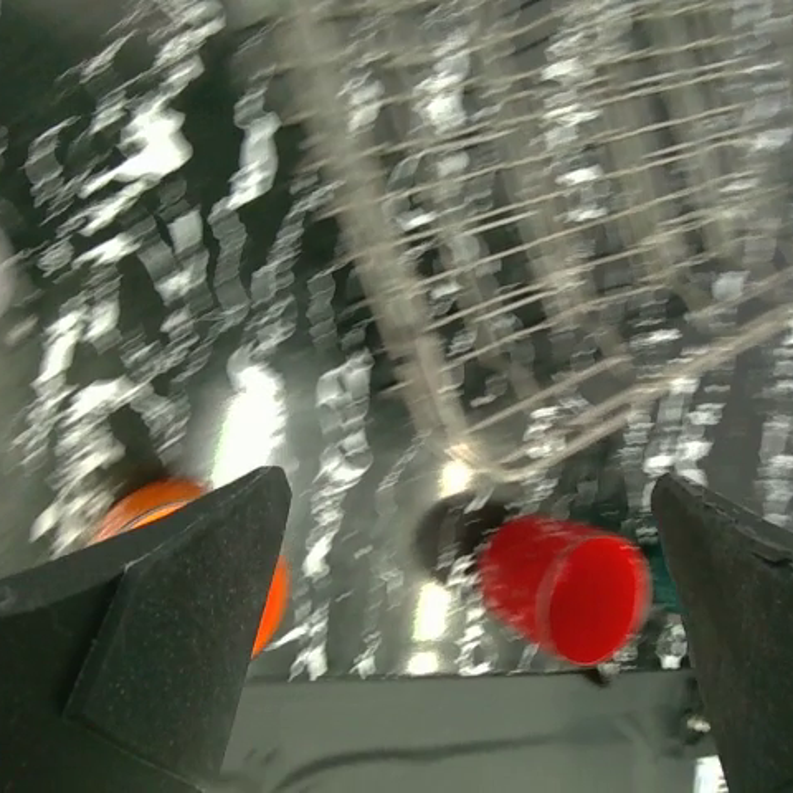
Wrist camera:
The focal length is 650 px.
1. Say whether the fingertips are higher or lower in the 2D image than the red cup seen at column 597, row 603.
Higher.
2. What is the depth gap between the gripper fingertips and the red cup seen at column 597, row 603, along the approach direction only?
Approximately 4.2 inches.
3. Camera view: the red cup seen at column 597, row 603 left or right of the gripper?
Right.
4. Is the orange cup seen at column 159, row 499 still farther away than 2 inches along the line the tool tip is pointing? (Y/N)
Y.
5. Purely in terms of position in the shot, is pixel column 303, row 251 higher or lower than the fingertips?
Higher.
